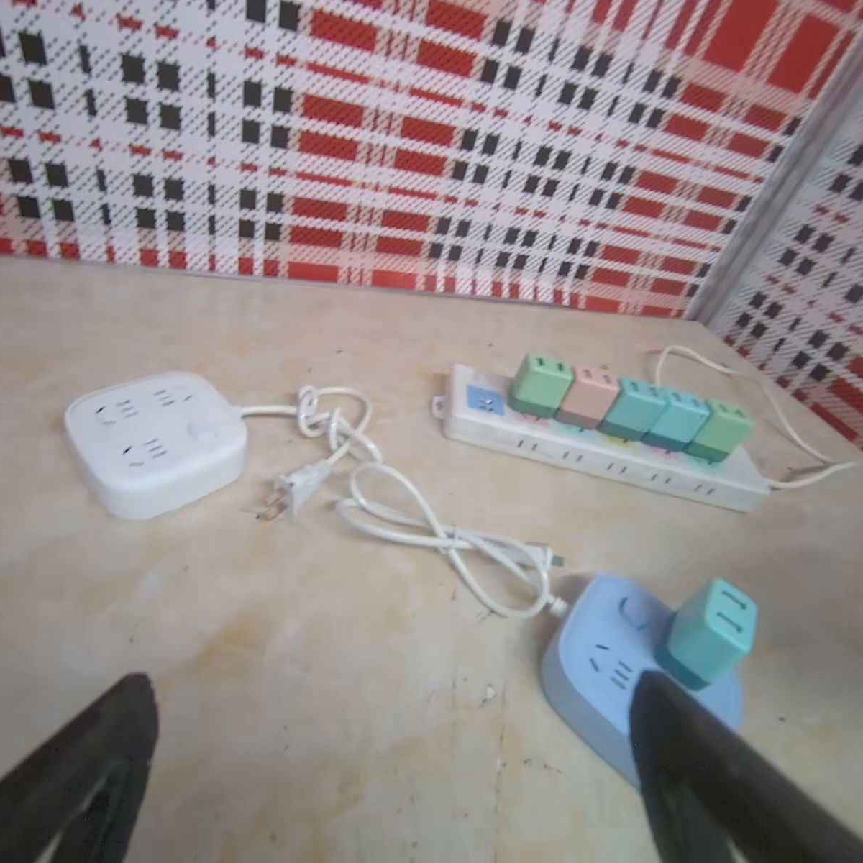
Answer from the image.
Operator: Give me the fingertip distance to the pale blue socket block @ (686, 411).
Robot: Roughly 16.5 in.
Operator: Give me the fingertip distance to the long white power strip @ (475, 411).
Robot: Roughly 13.4 in.
Operator: Give me the fingertip distance to the teal plug @ (710, 633).
Robot: Roughly 9.2 in.
